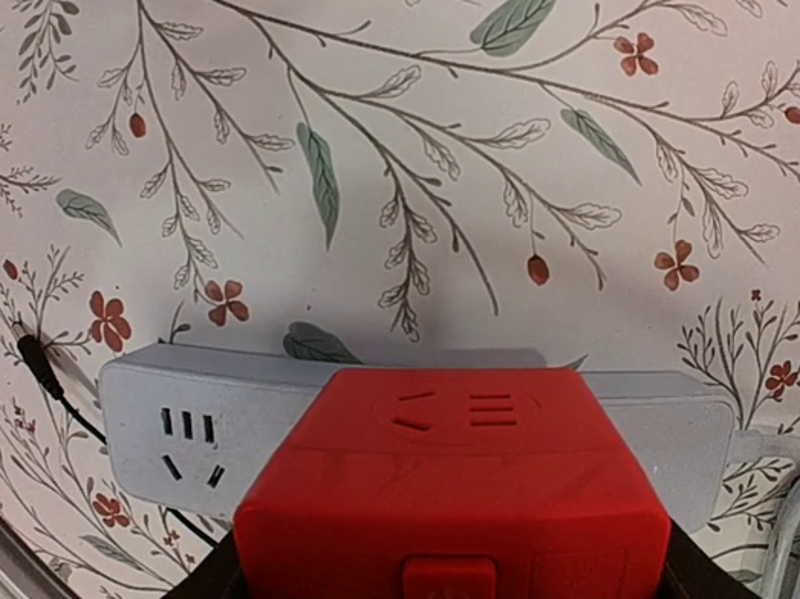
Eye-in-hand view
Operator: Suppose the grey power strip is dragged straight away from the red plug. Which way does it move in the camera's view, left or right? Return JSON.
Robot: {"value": "left"}
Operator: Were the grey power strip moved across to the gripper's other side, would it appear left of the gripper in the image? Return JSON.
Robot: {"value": "no"}
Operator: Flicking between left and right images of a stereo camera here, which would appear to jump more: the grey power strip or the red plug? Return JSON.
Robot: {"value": "the red plug"}
